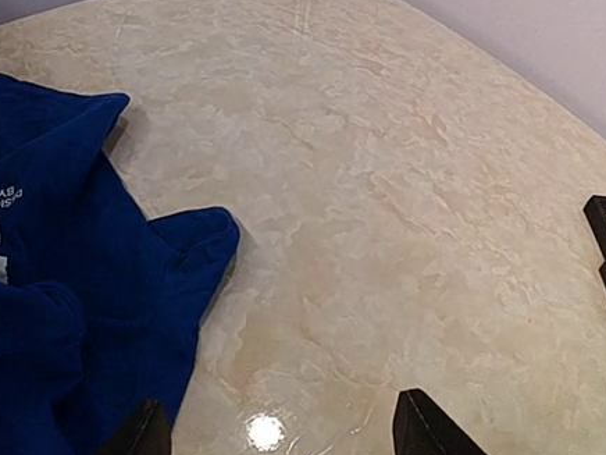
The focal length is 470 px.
Checking alignment with the garment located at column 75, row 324: does the arm go left or right? Reply in plain English. Answer: The garment is positioned to the gripper's left.
From the fingertips, how far forward (along the gripper axis) is the garment? Reply in plain English. Answer: The remaining forward travel before the fingers are even with the garment is 11.5 cm.
